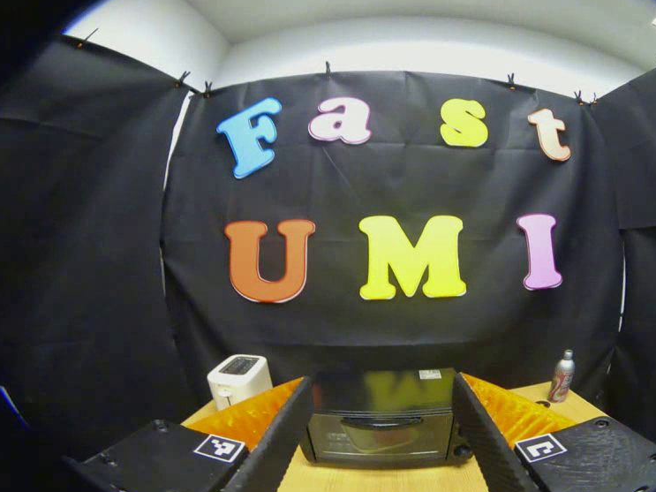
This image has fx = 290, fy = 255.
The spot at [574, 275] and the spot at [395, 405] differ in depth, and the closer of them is the spot at [395, 405].
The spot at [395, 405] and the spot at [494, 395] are 418mm apart.
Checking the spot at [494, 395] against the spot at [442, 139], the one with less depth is the spot at [494, 395].
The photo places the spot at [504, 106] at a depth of 927mm.
